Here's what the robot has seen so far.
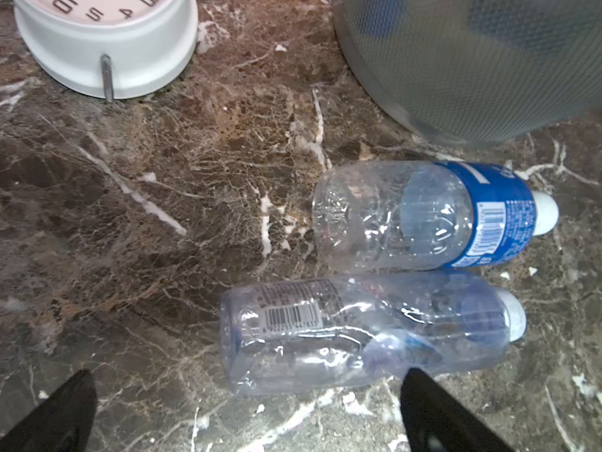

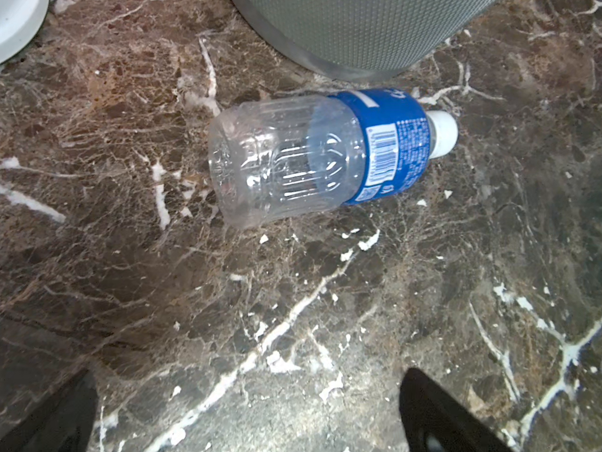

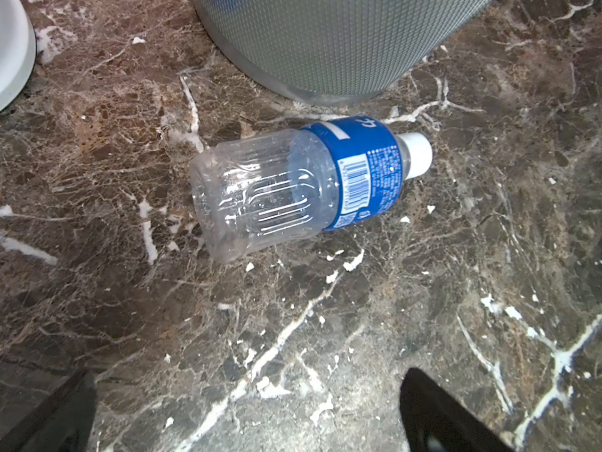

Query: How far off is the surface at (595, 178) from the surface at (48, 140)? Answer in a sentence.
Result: It's about 492 millimeters.
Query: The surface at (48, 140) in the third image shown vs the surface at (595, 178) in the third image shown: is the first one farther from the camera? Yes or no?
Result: No.
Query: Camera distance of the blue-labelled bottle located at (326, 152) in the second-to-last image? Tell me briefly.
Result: Maybe 165 millimeters.
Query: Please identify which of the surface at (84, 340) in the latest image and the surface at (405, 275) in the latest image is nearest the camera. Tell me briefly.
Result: Closer: the surface at (84, 340) in the latest image
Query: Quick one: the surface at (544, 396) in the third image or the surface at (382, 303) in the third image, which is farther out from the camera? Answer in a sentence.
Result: The more distant is the surface at (544, 396) in the third image.
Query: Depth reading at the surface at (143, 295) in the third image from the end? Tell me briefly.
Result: Around 178 millimeters.
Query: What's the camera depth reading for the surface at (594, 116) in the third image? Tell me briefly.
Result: Roughly 400 millimeters.
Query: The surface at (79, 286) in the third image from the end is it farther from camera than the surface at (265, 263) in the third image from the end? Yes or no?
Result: No.
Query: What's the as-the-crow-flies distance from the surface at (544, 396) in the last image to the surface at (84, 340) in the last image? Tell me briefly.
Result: Around 331 millimeters, point to point.
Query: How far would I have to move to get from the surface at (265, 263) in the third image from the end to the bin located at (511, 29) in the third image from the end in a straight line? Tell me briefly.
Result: Approximately 181 millimeters.
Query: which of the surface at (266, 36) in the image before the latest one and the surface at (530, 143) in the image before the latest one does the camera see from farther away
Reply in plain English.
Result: The surface at (530, 143) in the image before the latest one, I'd say.
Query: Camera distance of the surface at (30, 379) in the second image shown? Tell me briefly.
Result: Roughly 141 millimeters.
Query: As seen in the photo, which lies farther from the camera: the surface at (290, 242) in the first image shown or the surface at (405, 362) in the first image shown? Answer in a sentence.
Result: The surface at (290, 242) in the first image shown is further away.
